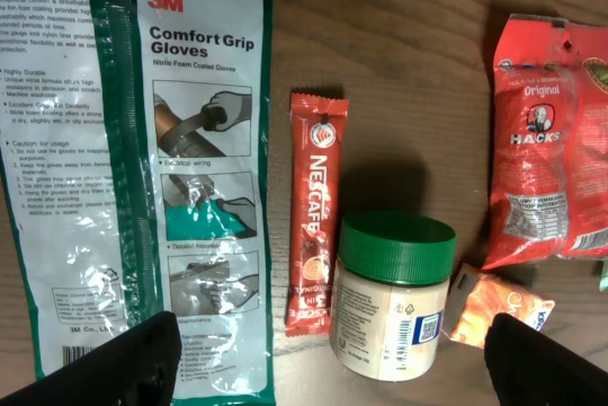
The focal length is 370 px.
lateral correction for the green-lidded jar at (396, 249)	right: 3.4 cm
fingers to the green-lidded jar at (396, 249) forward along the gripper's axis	8.3 cm
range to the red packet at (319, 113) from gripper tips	14.3 cm
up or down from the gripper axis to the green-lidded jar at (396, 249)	down
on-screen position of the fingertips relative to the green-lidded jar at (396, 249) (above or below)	below
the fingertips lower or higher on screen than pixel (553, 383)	higher
